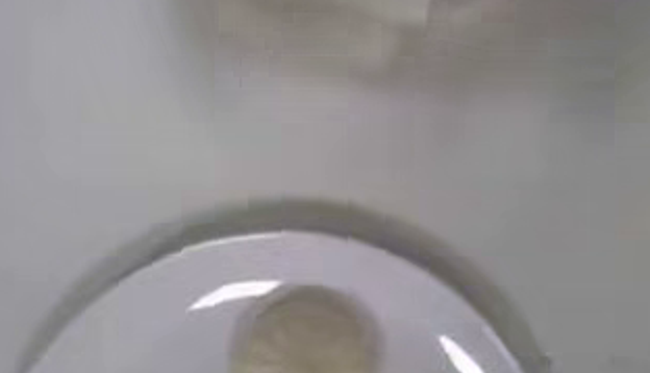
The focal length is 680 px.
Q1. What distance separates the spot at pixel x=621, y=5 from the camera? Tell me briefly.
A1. The camera is 44.5 centimeters from the spot at pixel x=621, y=5.

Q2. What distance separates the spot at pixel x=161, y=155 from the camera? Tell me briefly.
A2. The camera is 40.7 centimeters from the spot at pixel x=161, y=155.

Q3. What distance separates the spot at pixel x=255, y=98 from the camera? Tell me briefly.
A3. The camera is 41.7 centimeters from the spot at pixel x=255, y=98.

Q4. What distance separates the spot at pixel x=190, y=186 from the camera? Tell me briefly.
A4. The camera is 40.4 centimeters from the spot at pixel x=190, y=186.

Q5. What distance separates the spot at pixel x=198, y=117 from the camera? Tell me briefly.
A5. The camera is 41.3 centimeters from the spot at pixel x=198, y=117.

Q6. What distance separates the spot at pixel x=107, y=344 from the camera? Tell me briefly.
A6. The camera is 36.4 centimeters from the spot at pixel x=107, y=344.

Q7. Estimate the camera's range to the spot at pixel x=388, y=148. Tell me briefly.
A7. Roughly 41.6 centimeters from the viewpoint.

